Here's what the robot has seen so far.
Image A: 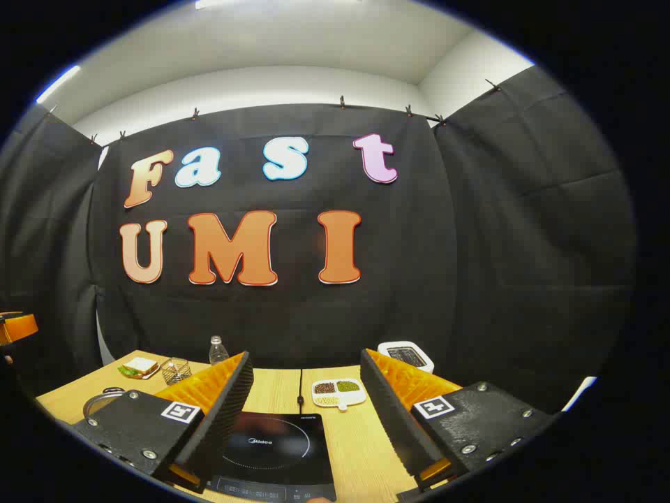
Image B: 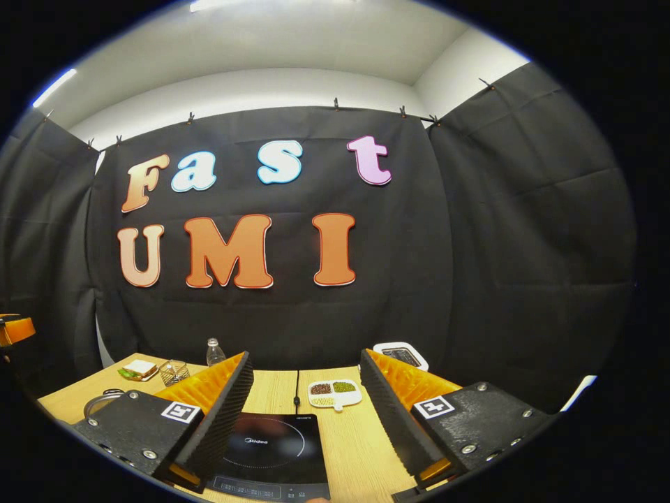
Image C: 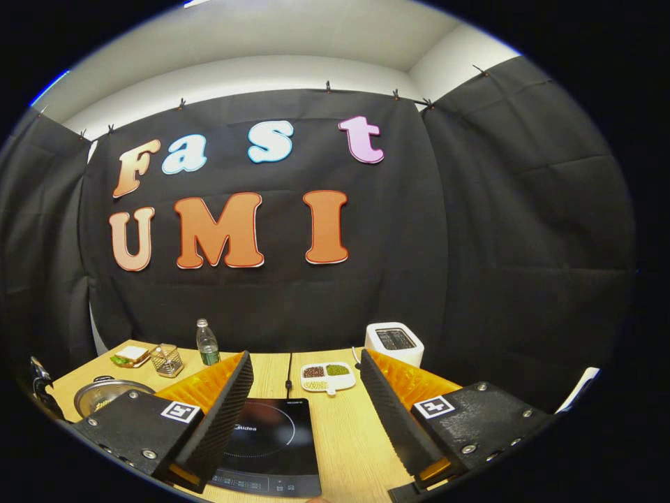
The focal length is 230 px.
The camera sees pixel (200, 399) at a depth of 6.8 cm.
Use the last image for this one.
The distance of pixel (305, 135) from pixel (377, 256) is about 63.6 cm.
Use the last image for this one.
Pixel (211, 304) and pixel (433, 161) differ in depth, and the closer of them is pixel (211, 304).
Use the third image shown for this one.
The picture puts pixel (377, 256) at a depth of 86.5 cm.
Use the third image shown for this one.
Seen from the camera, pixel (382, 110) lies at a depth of 88.0 cm.
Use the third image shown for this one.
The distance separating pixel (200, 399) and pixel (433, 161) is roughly 110.7 cm.
